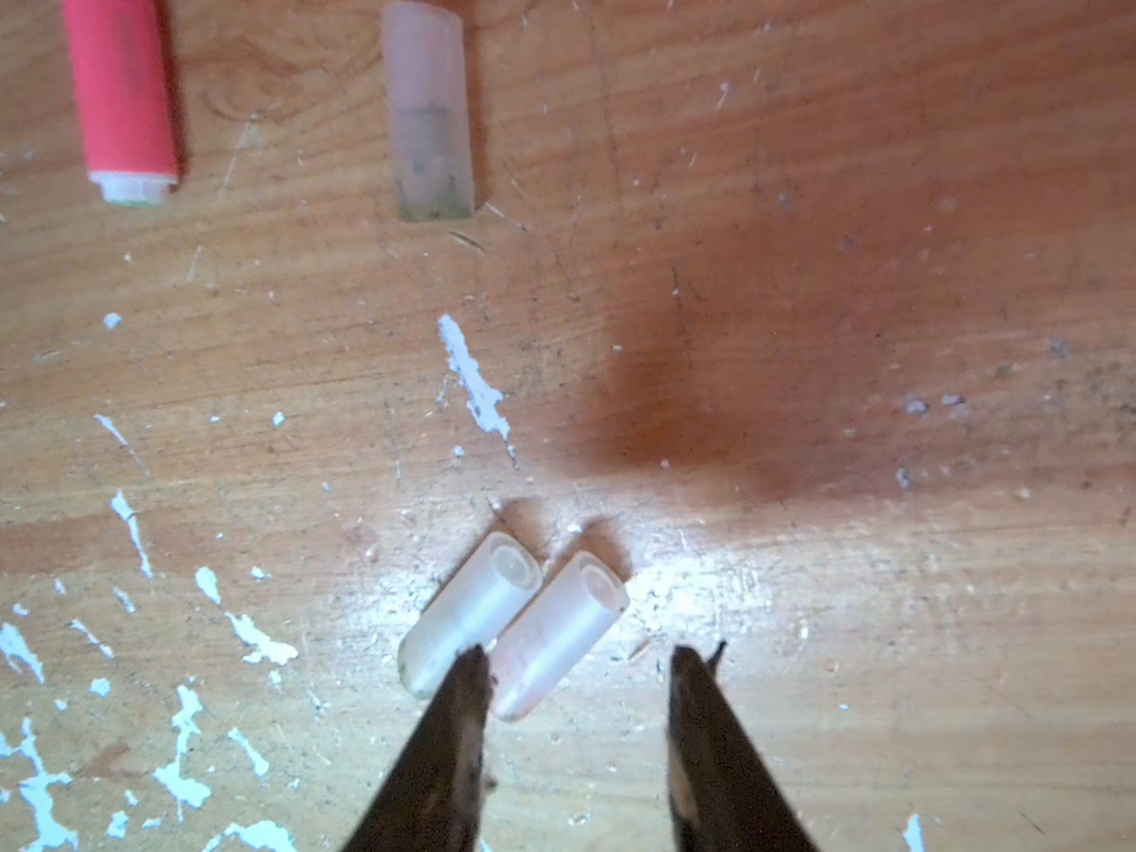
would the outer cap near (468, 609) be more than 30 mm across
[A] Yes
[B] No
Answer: B
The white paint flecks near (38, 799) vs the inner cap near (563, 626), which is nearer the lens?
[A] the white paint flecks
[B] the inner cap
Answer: B
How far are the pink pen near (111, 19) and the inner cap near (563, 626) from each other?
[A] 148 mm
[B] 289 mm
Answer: A
